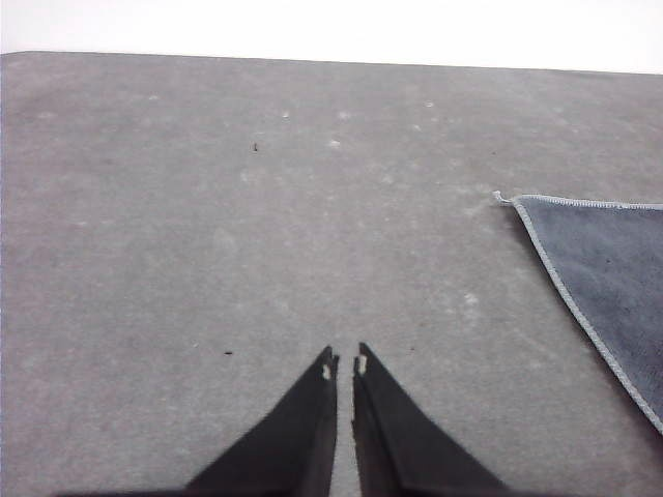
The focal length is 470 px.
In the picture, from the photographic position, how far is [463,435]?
0.227 meters

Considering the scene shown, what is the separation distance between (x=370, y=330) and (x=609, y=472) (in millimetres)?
134

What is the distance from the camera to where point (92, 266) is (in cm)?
30.1

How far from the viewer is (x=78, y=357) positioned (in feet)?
0.804

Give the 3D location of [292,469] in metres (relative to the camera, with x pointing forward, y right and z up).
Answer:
(0.072, -0.008, -0.034)

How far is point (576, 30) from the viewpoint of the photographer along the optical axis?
70.2 centimetres

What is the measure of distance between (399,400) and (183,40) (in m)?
0.679

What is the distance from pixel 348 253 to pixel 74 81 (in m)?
0.436

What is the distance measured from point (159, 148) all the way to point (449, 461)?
424 millimetres

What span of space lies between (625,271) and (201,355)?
0.293m

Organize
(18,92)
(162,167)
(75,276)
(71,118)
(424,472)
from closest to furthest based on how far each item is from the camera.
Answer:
(424,472)
(75,276)
(162,167)
(71,118)
(18,92)

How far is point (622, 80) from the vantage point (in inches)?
28.62

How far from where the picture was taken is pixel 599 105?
2.042 feet

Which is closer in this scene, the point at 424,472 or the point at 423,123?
the point at 424,472

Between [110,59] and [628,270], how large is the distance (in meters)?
0.642

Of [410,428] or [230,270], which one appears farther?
[230,270]

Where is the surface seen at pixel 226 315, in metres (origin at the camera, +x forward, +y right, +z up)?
(0.276, -0.070, -0.040)

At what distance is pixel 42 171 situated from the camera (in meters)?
0.387

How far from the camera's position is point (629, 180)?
0.455m

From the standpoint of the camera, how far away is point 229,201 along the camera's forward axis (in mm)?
373

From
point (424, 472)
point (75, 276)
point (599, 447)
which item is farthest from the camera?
point (75, 276)

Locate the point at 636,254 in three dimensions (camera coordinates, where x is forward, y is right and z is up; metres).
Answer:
(0.357, 0.220, -0.005)

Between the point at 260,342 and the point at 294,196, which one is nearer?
the point at 260,342
